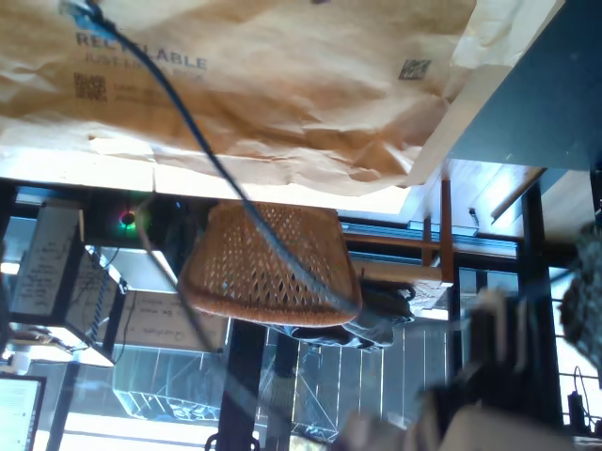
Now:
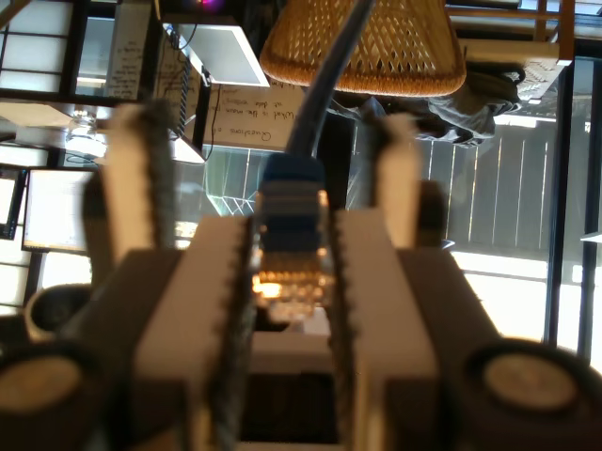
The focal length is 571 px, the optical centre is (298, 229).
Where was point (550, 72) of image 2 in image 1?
[436, 290]
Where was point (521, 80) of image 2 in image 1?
[412, 297]
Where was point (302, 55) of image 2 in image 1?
[216, 286]
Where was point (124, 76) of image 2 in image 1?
[39, 275]
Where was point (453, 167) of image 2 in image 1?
[362, 362]
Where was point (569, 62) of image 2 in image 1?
[451, 283]
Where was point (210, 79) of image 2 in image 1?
[127, 287]
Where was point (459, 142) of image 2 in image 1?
[362, 348]
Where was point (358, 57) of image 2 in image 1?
[267, 291]
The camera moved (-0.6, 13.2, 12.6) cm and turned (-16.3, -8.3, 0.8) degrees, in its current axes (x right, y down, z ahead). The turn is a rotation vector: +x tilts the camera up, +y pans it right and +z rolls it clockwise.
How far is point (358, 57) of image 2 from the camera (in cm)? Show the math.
In image 1: (267, 291)
Lens distortion: small
With the camera's turn undone = (267, 291) rotated by (16.3, 8.3, -0.8) degrees = (350, 127)
Parallax in y = 127 - 57 = 70 px
Pixels from centre = 127 - 229 = -102 px
Depth = (focal length * move down - pixels from centre * move ahead) / parallax = (571 * 13.2 - (-102) * 12.6) / 70 = (7537.2 - (-1285.2)) / 70 = 8822.4 / 70 = 126.0 cm
